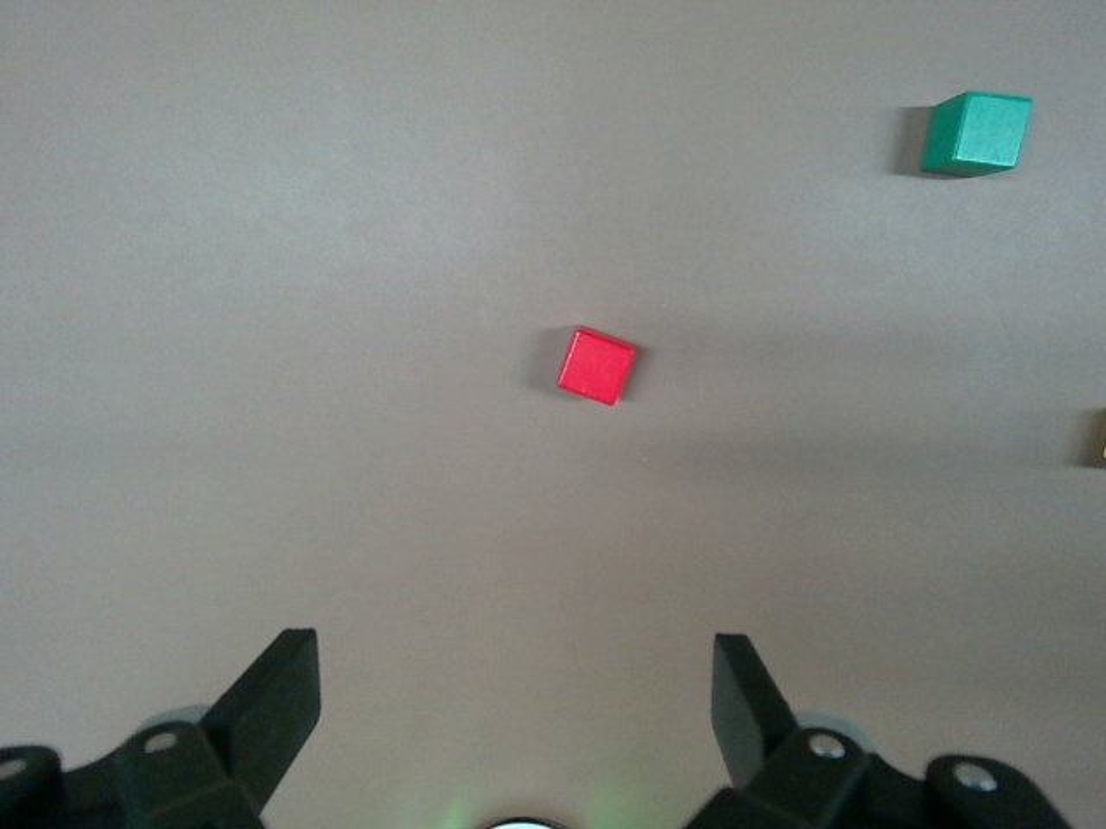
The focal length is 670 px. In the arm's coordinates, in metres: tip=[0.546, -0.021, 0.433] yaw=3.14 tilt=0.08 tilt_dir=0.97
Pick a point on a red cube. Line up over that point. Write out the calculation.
Red cube: pixel (598, 367)
Going straight down, the gripper lands at: (570, 413)
Error right in the picture ~ 0.026 m
Error up in the picture ~ 0.045 m
Picture right, in the arm's axes = (cos(yaw), sin(yaw)) = (cos(3.14), sin(3.14)) = (-1.000, 0.002)
Picture up, in the arm's axes = (-sin(yaw), cos(yaw)) = (-0.002, -1.000)
Move = error right * picture right + error up * picture up = 0.026 * (-1.000, 0.002) + 0.045 * (-0.002, -1.000) = (-0.026, -0.045) m
Goal = tip + move = (0.546, -0.021) + (-0.026, -0.045) = (0.520, -0.066) m
Distance to move = sqrt((-0.026)**2 + (-0.045)**2) = 0.052 m
Lined up already (within 0.02 m)? 0.052 >= 0.02, so no
